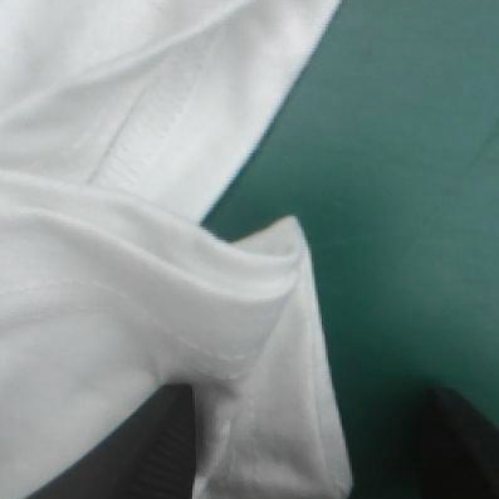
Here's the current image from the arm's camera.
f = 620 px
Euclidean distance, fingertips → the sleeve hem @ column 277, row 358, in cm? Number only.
1.5

